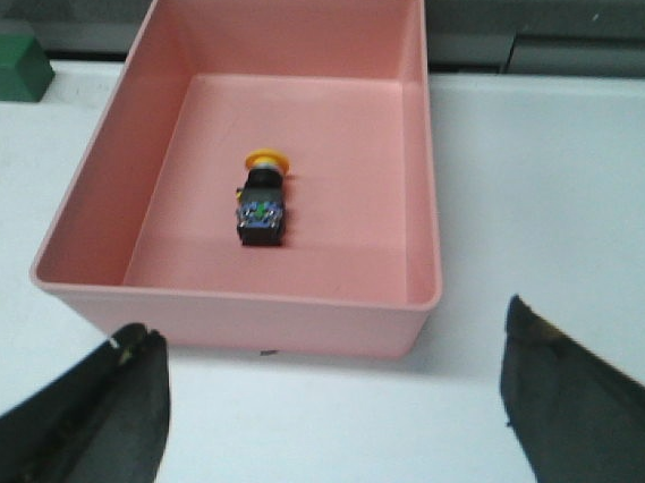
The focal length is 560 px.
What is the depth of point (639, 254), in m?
0.443
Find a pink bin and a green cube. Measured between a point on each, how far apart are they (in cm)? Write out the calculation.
Pink bin: at (312, 73), depth ≈ 56.4 cm
Green cube: at (11, 66), depth ≈ 52.5 cm
Offset in the image plane ≈ 28.0 cm
Depth offset = 56.4 - 52.5 = 3.9 cm
Straight-line distance = sqrt(offset in the image plane^2 + depth offset^2) = sqrt(28.0^2 + 3.9^2) = 28.3 cm
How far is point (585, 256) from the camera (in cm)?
44.3
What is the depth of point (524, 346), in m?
0.102
